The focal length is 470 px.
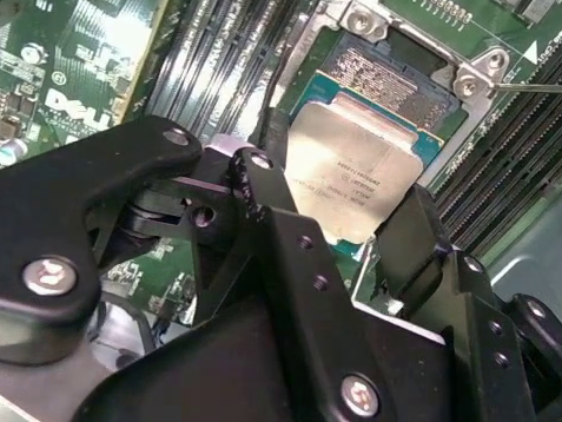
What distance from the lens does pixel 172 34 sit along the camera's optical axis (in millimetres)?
161

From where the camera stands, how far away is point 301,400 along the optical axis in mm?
63

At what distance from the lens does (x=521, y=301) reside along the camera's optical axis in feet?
0.37

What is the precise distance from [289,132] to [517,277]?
0.13 m

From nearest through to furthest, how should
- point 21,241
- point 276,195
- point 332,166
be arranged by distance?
point 21,241
point 276,195
point 332,166

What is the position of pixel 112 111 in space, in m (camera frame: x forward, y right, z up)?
(0.190, -0.067, 0.040)

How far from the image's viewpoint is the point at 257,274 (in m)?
0.09

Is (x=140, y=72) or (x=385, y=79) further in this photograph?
(x=385, y=79)

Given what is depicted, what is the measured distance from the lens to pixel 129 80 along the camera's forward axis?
0.18 metres

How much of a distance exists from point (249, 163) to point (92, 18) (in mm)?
103

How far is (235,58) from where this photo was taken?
17.1 cm

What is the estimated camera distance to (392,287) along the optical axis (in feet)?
0.44

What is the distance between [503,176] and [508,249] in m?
0.04

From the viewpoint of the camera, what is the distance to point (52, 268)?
0.208 feet

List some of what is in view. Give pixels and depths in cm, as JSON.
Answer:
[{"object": "cpu", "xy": [349, 157], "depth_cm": 14.0}, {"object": "open socket", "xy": [390, 74], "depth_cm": 16.8}]

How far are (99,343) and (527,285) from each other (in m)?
0.24

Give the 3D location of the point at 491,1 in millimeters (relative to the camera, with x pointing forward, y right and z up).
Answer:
(154, 73, 73)

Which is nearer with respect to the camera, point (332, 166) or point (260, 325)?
point (260, 325)
